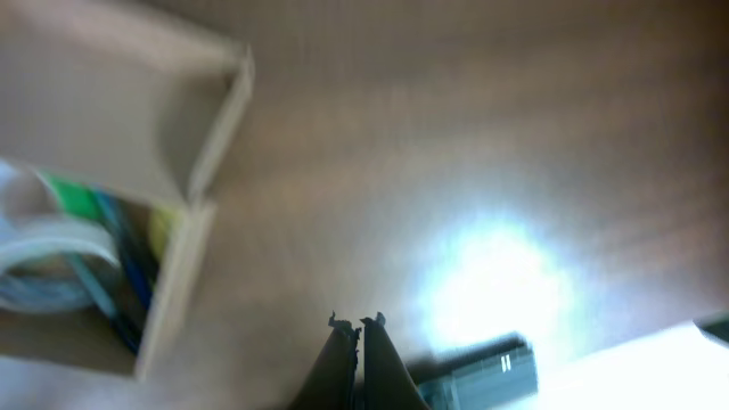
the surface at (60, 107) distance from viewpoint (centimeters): 27.9
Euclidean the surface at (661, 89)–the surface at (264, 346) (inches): 21.0
